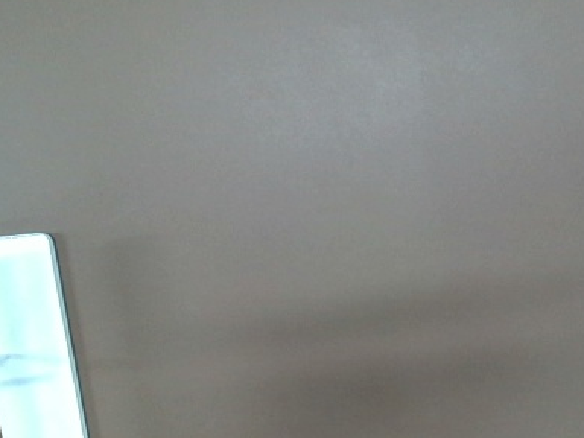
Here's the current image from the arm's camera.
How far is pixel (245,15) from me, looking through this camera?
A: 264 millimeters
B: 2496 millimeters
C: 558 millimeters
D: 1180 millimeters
C: 558 millimeters

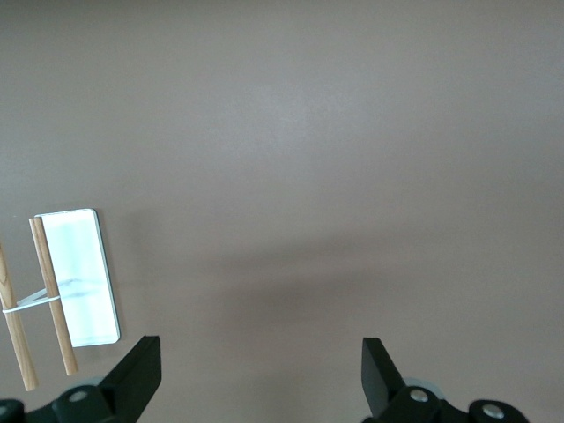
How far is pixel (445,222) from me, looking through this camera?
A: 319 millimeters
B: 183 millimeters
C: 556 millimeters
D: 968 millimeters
C: 556 millimeters

